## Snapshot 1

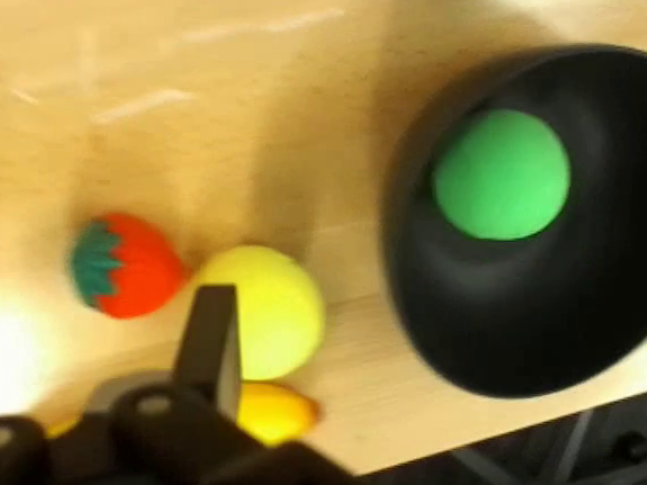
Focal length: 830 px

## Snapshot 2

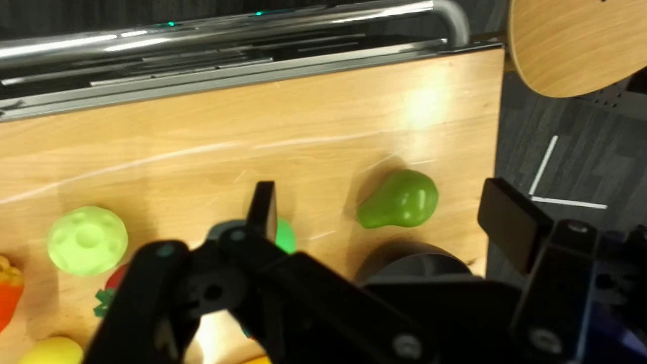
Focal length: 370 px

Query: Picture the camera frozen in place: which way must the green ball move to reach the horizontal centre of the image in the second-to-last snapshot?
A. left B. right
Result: A. left
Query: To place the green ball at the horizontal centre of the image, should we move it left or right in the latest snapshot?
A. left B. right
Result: B. right
